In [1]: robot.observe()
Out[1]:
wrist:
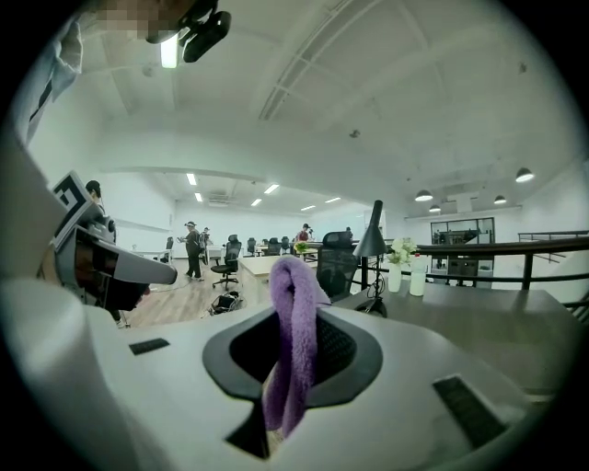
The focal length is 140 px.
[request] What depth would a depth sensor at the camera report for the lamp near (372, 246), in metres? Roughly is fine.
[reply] Its depth is about 0.5 m.
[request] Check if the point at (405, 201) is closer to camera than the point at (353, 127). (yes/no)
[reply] no
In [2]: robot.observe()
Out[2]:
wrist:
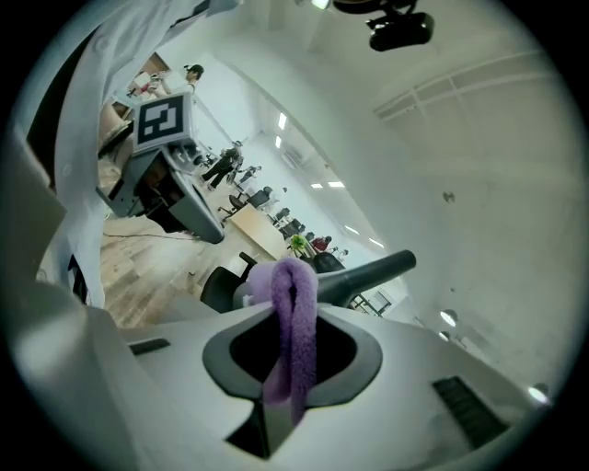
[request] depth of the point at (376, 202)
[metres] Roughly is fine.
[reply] 2.3 m, roughly.
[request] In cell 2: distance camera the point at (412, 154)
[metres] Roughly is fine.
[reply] Close to 1.9 m.
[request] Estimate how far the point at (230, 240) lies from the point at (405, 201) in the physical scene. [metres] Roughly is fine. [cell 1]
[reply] roughly 6.9 m
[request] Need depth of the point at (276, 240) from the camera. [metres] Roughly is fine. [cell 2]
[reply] 1.8 m from the camera.
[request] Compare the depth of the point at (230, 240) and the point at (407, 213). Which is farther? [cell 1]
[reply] The point at (407, 213) is farther.
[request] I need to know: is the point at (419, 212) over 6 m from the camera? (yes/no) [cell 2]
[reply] no
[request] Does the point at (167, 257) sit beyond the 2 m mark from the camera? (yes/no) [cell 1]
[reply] yes
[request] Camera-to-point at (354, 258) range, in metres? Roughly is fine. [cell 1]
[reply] 1.2 m, roughly.
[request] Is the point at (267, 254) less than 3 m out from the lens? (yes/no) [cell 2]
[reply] yes
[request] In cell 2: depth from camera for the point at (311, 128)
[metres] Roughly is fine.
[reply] It's 1.8 m away.
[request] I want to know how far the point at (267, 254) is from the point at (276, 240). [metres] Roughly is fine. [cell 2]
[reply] Roughly 0.6 m in a straight line.
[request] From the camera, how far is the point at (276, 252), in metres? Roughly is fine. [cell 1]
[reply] Maybe 3.9 m.
